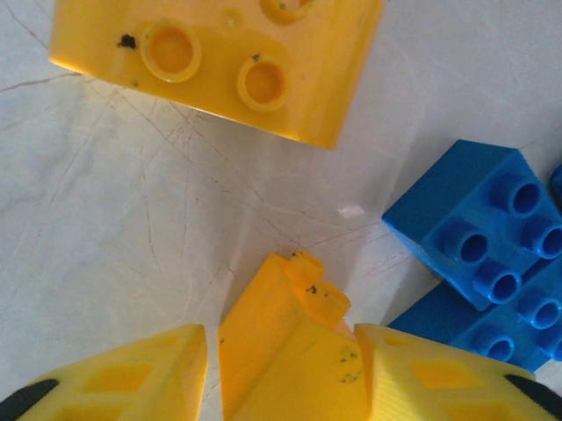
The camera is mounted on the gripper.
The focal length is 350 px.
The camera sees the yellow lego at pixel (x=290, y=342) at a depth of 7.2 centimeters.
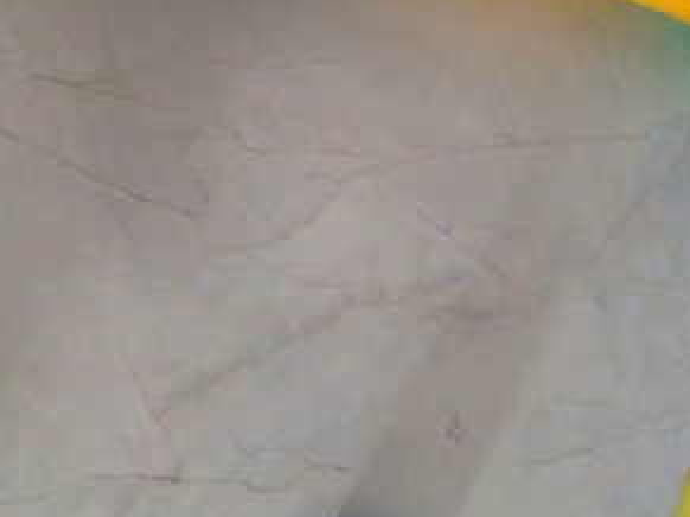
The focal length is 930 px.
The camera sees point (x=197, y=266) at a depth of 24.3 centimeters.
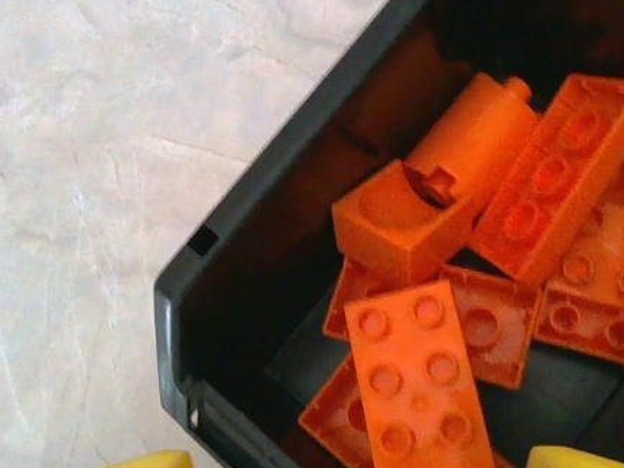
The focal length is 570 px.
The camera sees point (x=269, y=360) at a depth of 20.7 centimeters.
